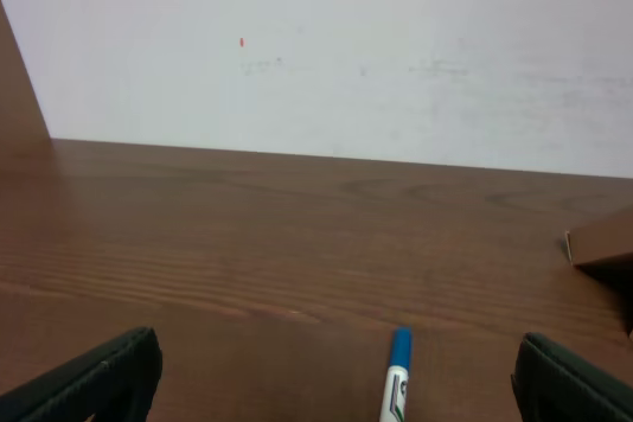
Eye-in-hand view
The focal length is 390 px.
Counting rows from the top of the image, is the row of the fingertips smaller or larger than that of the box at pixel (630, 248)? The row number is larger for the fingertips.
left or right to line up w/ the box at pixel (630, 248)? From what I can see, right.
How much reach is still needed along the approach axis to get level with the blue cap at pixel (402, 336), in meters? Approx. 0.161 meters.
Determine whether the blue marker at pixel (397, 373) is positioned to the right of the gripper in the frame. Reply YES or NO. YES
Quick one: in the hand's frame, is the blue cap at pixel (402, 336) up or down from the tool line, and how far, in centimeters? It's 14.9 centimeters down in the gripper's frame.
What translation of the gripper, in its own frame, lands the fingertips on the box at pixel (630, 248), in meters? It's 0.247 meters to the right, 0.094 meters down and 0.204 meters forward.
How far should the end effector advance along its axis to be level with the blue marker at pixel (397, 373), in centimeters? Approx. 12.1 centimeters.
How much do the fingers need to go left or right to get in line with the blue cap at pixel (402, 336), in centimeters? 5.3 centimeters to the right, approximately.
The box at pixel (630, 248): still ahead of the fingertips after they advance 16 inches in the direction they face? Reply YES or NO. NO
